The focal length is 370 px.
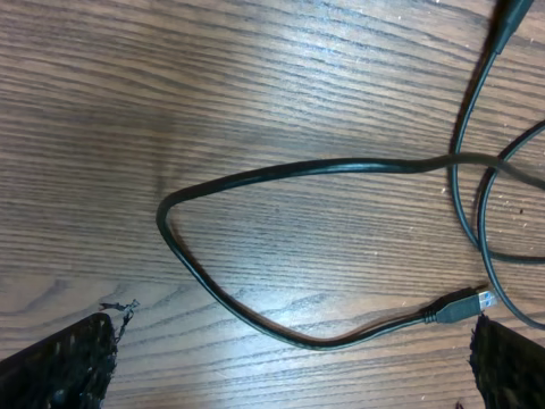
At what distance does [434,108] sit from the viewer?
0.600 ft

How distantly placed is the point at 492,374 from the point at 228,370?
0.583ft

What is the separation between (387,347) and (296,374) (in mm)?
61

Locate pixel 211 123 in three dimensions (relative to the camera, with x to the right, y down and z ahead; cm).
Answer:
(-2.8, -3.9, 17.8)

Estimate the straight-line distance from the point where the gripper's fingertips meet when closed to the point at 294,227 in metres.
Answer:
0.107

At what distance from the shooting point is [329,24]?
167 millimetres

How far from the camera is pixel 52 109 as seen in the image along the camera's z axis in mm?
171

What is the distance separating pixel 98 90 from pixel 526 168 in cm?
22.5

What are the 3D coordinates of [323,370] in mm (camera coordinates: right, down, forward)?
(33, 107, 235)

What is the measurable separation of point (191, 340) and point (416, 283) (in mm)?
138

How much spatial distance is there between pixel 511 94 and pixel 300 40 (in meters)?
0.114

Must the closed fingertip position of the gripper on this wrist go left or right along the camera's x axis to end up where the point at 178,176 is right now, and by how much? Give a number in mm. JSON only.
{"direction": "left", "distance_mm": 52}

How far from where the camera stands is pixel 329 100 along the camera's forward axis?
0.178 metres

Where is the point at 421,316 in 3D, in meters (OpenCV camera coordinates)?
(0.094, 0.070, 0.225)

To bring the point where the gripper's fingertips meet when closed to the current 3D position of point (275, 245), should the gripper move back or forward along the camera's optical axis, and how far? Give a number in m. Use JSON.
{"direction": "forward", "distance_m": 0.107}

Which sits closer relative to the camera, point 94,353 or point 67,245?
point 94,353

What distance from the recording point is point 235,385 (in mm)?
233

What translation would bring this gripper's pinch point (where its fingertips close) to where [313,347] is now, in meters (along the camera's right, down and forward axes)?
(0.020, 0.054, 0.132)

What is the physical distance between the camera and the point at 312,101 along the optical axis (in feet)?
0.583

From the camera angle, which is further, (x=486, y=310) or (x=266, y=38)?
(x=486, y=310)

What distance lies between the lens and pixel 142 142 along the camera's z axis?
17.9 centimetres

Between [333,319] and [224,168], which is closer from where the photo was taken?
[224,168]

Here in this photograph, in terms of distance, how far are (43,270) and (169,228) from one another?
0.068 meters

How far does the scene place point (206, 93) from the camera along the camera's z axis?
0.173 meters

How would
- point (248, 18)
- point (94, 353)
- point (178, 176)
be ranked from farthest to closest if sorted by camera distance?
point (178, 176) > point (248, 18) > point (94, 353)

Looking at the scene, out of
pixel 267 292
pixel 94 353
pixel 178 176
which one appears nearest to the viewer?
pixel 94 353

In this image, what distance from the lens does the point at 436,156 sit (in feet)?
0.629
